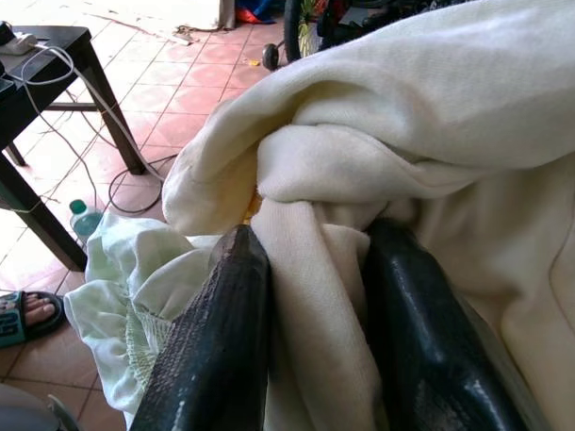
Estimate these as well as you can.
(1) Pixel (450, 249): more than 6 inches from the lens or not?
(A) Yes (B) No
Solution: (B)
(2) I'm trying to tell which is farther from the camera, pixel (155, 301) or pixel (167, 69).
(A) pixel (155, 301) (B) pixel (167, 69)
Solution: (B)
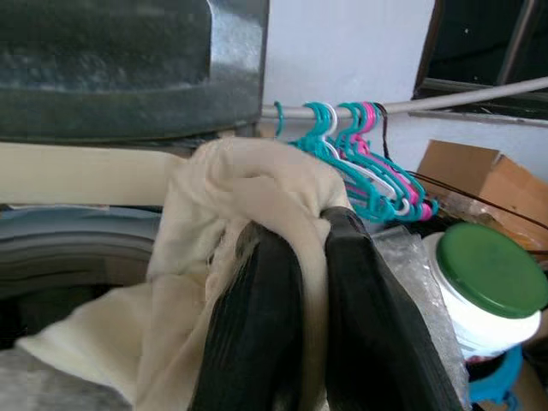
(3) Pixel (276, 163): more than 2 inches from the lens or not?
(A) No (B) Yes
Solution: (B)
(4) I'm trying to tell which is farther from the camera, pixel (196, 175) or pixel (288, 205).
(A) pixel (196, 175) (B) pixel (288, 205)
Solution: (A)
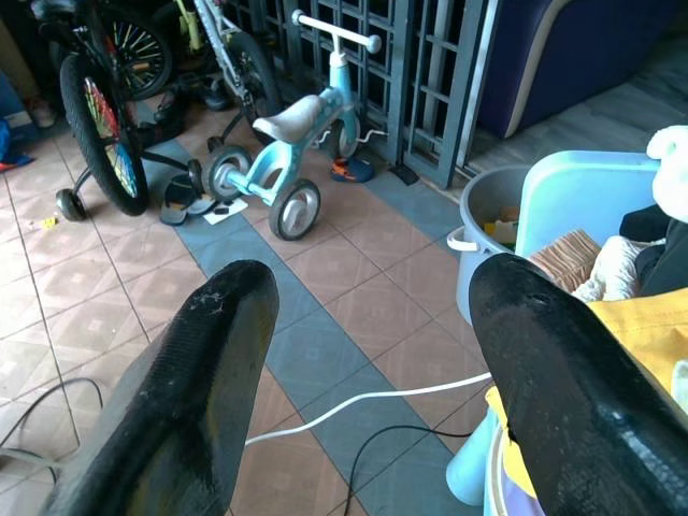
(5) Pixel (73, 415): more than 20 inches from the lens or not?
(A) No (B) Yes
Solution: (B)
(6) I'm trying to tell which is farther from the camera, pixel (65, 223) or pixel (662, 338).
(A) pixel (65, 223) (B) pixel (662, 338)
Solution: (A)
